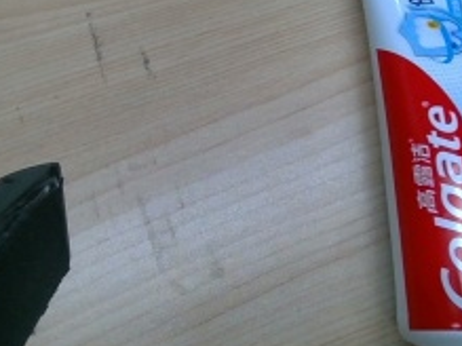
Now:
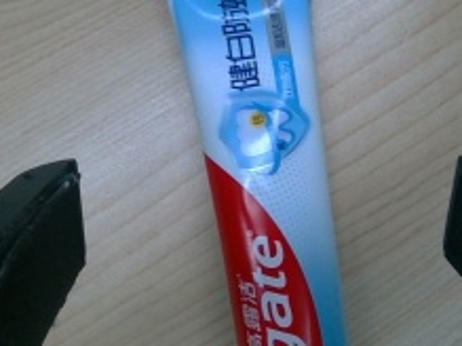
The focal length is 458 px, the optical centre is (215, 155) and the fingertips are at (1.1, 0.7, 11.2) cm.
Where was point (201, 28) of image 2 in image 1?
out of view
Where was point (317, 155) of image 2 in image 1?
out of view
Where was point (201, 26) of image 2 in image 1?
out of view
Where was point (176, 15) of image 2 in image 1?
out of view
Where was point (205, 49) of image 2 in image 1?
out of view
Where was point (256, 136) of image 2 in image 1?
[432, 35]
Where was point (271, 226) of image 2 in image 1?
[446, 100]
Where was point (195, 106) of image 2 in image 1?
[372, 16]
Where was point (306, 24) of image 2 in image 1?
out of view
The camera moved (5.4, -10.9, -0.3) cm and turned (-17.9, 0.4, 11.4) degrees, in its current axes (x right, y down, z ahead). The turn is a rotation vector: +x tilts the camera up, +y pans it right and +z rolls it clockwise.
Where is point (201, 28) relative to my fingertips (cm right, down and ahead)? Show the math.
Same point in image 1: out of view, so can't triangulate
Depth ≈ 16.6 cm
Right of the camera = (x − centre x) × depth / focal length = (201 − 215) × 16.6 / 458 = -0.5 cm
Down from the camera = (y − centre y) × depth / focal length = (28 − 155) × 16.6 / 458 = -4.6 cm
Offset = (right, down, depth) − fingertips = (-0.5, -4.6, 16.6) − (1.1, 0.7, 11.2) = (-1.6, -5.3, 5.4) cm
If I closed now, would that point be between the fingertips? no
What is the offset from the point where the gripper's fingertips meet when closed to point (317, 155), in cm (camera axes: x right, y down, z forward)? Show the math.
Same point in image 1: out of view, so can't triangulate
Depth ≈ 16.1 cm
Right of the camera = (x − centre x) × depth / focal length = (317 − 215) × 16.1 / 458 = 3.6 cm
Down from the camera = (y − centre y) × depth / focal length = (155 − 155) × 16.1 / 458 = 0.0 cm
Offset = (right, down, depth) − fingertips = (3.6, 0.0, 16.1) − (1.1, 0.7, 11.2) = (2.5, -0.7, 4.9) cm
If I closed now, would that point be between the fingertips? no
